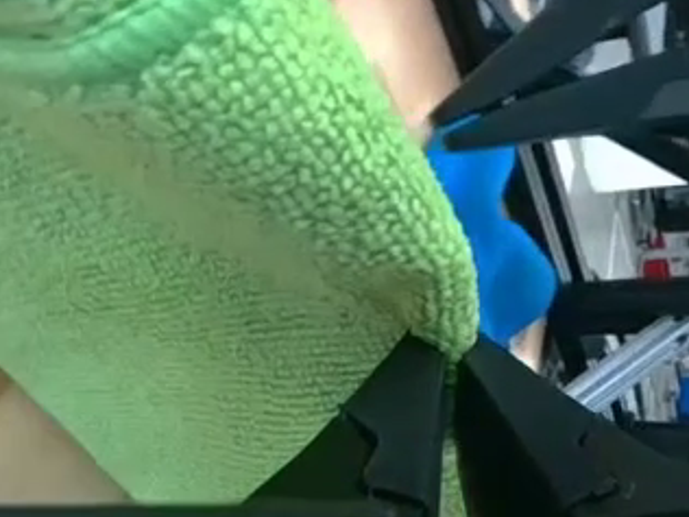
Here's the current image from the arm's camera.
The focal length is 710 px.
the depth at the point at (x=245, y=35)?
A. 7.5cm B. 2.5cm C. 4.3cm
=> A
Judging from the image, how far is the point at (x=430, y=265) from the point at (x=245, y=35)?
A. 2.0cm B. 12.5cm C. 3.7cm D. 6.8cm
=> C
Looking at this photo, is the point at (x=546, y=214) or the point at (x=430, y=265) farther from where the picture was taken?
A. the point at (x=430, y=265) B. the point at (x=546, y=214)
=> B
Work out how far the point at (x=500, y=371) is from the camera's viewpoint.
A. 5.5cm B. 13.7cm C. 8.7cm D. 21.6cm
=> C
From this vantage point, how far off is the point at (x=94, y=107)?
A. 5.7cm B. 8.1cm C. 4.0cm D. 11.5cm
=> B
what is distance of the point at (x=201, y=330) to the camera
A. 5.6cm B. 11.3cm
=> B
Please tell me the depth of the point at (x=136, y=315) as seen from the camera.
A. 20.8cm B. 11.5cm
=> B
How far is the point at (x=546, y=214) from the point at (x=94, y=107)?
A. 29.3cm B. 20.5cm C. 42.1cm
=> C
